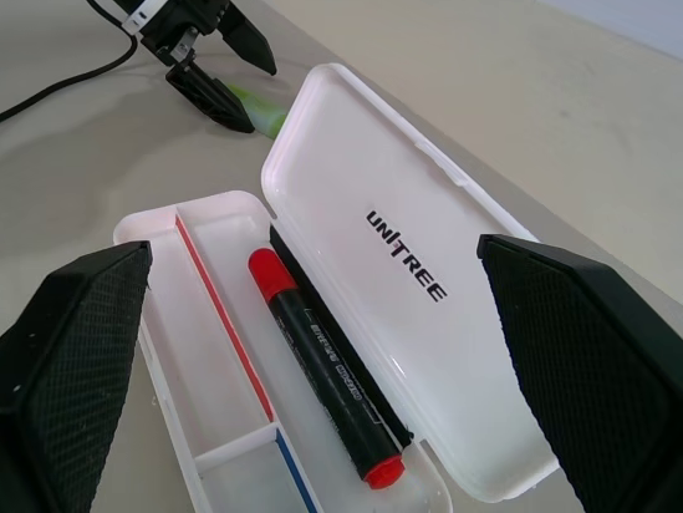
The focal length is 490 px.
From the image, the width of the red marker is estimated at 1.7 centimetres.
The estimated length of the red marker is 12.5 centimetres.
Judging by eye, the lid @ (382, 219) is 22.4 centimetres from the camera.
The estimated depth of the red marker from the camera is 19.9 centimetres.
